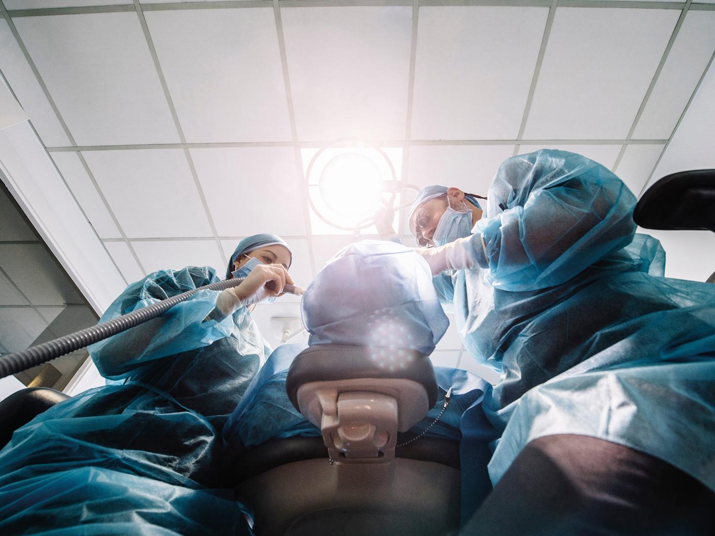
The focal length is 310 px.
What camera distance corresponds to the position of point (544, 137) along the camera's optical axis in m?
1.62

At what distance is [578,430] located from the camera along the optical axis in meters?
0.36

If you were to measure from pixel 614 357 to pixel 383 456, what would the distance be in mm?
435

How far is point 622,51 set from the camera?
1.37 meters

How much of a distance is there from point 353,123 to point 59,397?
1.56m

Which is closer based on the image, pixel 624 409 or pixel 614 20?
pixel 624 409

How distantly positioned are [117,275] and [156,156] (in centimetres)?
99

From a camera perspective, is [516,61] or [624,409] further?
[516,61]

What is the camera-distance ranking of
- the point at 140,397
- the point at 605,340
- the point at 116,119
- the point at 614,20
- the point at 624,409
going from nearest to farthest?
the point at 624,409 < the point at 605,340 < the point at 140,397 < the point at 614,20 < the point at 116,119

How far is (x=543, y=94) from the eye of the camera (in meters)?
1.50

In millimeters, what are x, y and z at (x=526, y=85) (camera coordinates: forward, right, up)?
(1479, 844, 905)

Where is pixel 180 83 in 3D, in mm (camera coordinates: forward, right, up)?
(1532, -852, 894)

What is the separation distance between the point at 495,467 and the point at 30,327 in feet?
10.7

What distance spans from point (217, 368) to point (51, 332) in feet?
7.89

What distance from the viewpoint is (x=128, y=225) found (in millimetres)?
1987

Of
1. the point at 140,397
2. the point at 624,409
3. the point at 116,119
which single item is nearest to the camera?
the point at 624,409

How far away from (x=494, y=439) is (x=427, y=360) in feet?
0.90

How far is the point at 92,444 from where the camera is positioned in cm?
62

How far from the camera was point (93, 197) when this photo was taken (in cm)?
189

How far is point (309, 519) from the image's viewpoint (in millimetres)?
586

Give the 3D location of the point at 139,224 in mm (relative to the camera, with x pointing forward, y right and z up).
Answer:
(1982, -1347, 274)

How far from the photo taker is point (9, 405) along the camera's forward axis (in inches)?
32.7

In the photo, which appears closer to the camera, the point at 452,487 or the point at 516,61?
the point at 452,487
